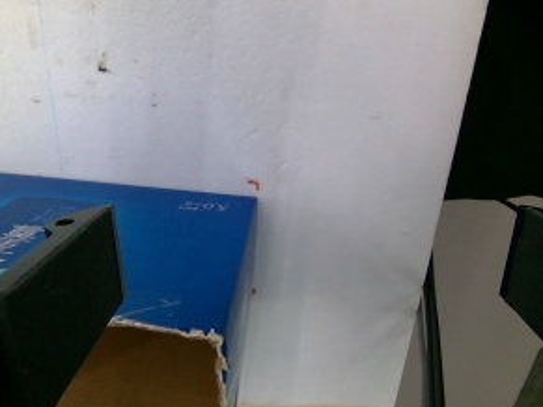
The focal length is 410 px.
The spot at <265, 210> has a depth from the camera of 321 mm.
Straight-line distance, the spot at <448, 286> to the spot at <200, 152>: 863 mm.
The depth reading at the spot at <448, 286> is 978 mm.
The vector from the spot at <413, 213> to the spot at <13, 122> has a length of 312 mm.
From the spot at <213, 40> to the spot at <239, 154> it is 81 mm.
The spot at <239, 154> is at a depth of 306 mm.
